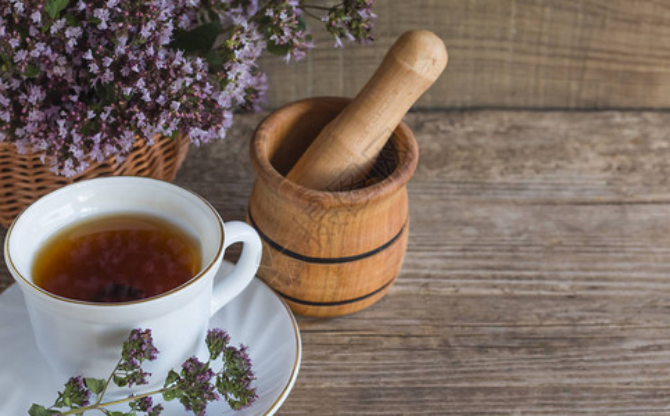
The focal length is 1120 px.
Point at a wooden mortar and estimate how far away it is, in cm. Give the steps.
Pixel: (328, 222)
Endpoints: (297, 103), (350, 311)
Size in the image = √((350 − 297)² + (311 − 103)²) = 215 px
Physical size ≈ 10.5 cm
Distance = focal length × physical size / size in the image = 1120 × 10.5 / 215 = 54.7 cm
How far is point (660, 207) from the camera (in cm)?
65.8
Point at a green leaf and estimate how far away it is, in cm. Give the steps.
Pixel: (197, 38)
Endpoints: (171, 46), (222, 28)
Size in the image = √((222 − 171)² + (46 − 28)²) = 54 px
Physical size ≈ 2.7 cm
Distance = focal length × physical size / size in the image = 1120 × 2.7 / 54 = 56.0 cm
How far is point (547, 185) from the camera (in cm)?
67.4
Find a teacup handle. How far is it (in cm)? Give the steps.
Pixel: (242, 266)
Endpoints: (215, 312), (248, 226)
Size in the image = √((248 − 215)² + (312 − 226)²) = 92 px
Physical size ≈ 4.3 cm
Distance = focal length × physical size / size in the image = 1120 × 4.3 / 92 = 52.3 cm
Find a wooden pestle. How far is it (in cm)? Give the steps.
Pixel: (372, 114)
Endpoints: (310, 187), (437, 38)
Size in the image = √((437 − 310)² + (187 − 38)²) = 196 px
Physical size ≈ 9.7 cm
Distance = focal length × physical size / size in the image = 1120 × 9.7 / 196 = 55.4 cm
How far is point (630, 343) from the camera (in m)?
0.567
